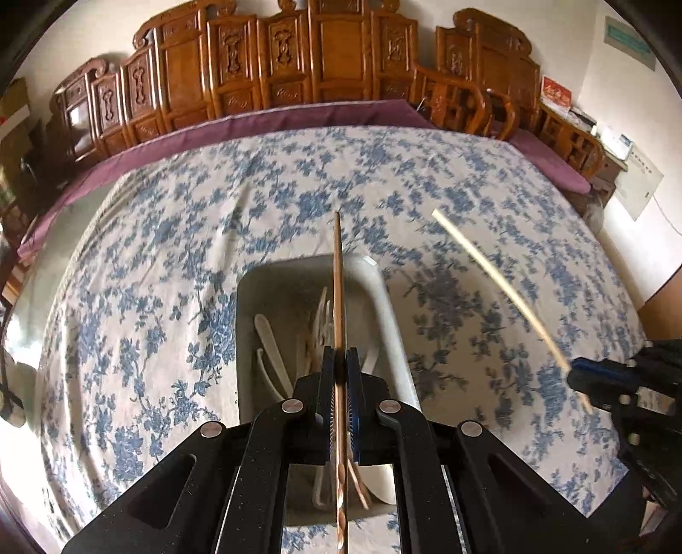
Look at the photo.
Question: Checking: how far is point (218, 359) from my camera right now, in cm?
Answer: The camera is 22.7 cm from point (218, 359).

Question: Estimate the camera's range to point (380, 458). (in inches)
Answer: 2.6 in or so.

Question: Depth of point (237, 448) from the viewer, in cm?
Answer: 6.4 cm.

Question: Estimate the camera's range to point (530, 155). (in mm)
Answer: About 715 mm.

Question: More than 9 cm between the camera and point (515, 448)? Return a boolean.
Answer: true

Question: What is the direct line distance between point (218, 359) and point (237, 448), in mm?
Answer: Roughly 186 mm in a straight line.

